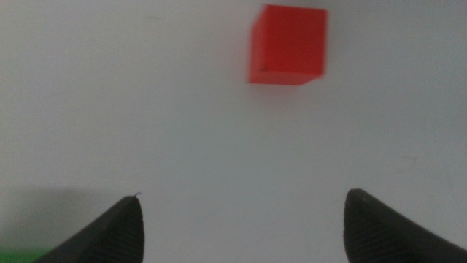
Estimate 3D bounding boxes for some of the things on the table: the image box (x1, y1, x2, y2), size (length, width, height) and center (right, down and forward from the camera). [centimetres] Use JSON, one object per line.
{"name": "red cube", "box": [250, 5, 328, 85], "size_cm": [4.7, 4.6, 6.3], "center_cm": [3.9, -6.2, 26.2]}

